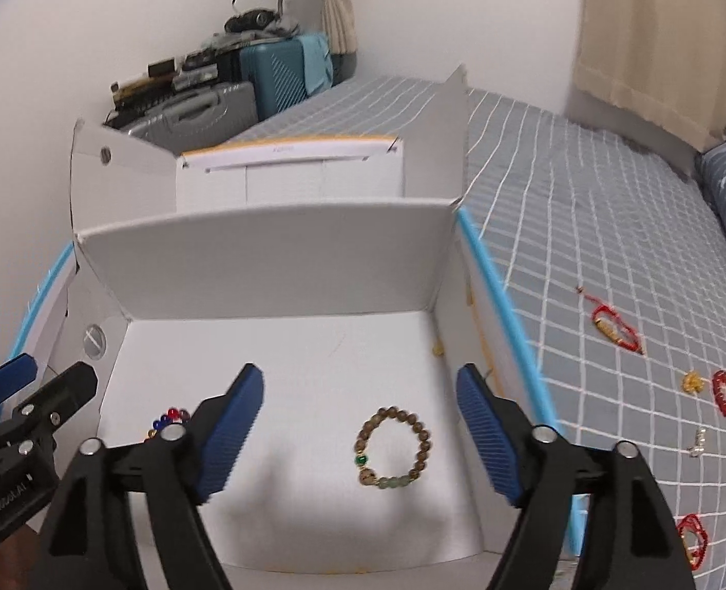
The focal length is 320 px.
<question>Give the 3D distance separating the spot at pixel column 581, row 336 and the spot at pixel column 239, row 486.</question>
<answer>34.3 cm.</answer>
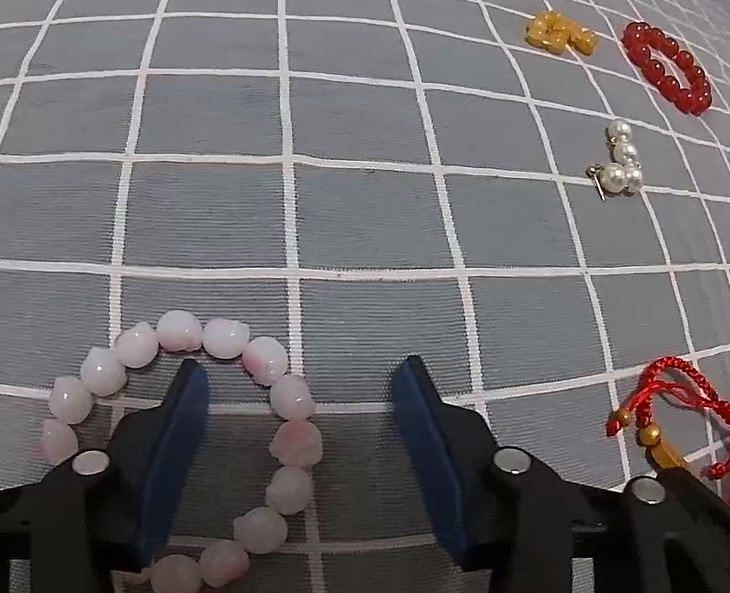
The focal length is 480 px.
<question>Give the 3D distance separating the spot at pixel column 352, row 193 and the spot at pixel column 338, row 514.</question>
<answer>9.0 cm.</answer>
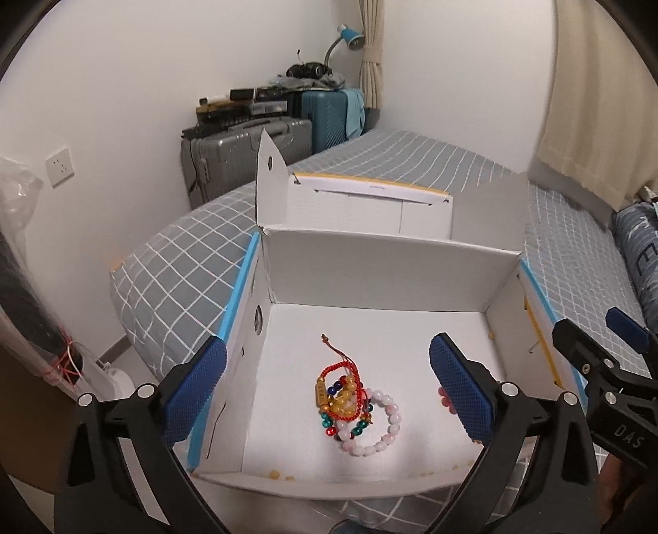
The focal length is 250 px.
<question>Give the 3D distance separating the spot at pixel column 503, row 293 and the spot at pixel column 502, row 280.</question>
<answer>2.1 cm.</answer>
